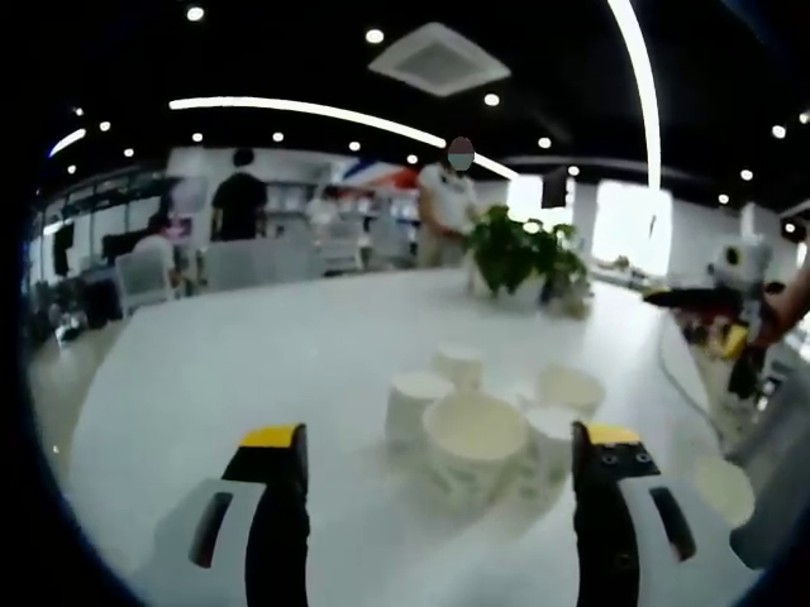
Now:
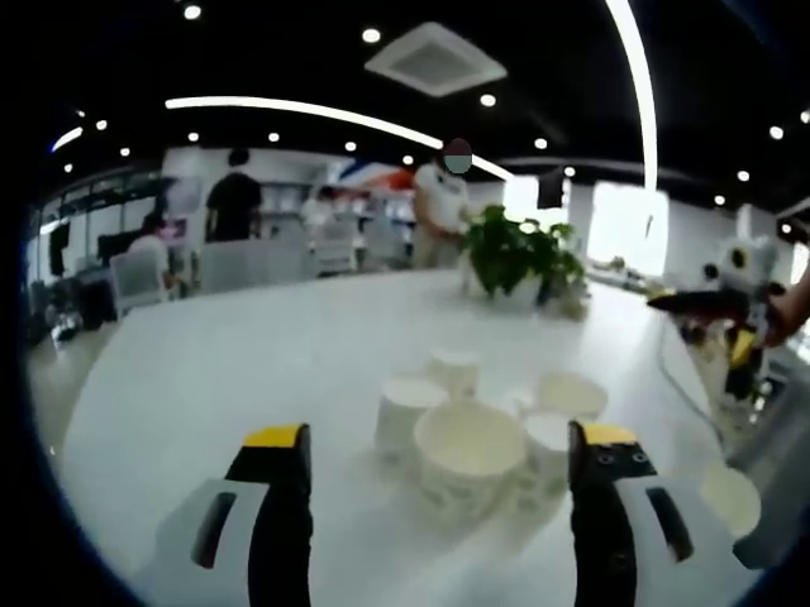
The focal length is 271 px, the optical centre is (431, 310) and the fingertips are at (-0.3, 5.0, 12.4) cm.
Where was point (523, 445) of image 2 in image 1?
[524, 433]
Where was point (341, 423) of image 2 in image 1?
[347, 418]
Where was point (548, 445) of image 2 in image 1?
[548, 434]
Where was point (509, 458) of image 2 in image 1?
[511, 444]
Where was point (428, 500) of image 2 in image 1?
[436, 486]
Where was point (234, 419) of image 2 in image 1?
[241, 415]
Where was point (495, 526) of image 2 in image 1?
[499, 512]
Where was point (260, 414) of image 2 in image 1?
[266, 410]
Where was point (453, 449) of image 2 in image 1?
[459, 436]
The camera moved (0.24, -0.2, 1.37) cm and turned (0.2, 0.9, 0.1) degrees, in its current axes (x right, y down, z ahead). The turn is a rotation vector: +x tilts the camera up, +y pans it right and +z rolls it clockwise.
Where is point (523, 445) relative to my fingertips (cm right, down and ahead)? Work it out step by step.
In image 1: (524, 433)
Lens distortion: too large to triangulate
Depth ≈ 15.3 cm
Right of the camera ≈ 6.0 cm
Down from the camera ≈ 8.8 cm
From the fingertips = (right, down, depth) - fingertips = (6.0, 8.8, 15.3) - (-0.3, 5.0, 12.4) = (6.3, 3.8, 2.9) cm
Is that point where the fingertips would close? no
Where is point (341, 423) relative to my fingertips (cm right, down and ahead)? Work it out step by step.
In image 1: (347, 418)
Lens distortion: small
Corrected for the turn = (347, 418) rotated by (-0.2, -0.9, -0.1) degrees = (342, 420)
Shift in y = 420 - 423 = -3 px, too small to triangulate
Depth ≈ 26.2 cm
Right of the camera ≈ -9.7 cm
Down from the camera ≈ 12.1 cm
From the fingertips = (right, down, depth) - fingertips = (-9.7, 12.1, 26.2) - (-0.3, 5.0, 12.4) = (-9.4, 7.1, 13.8) cm
Is that point where the fingertips would close? no
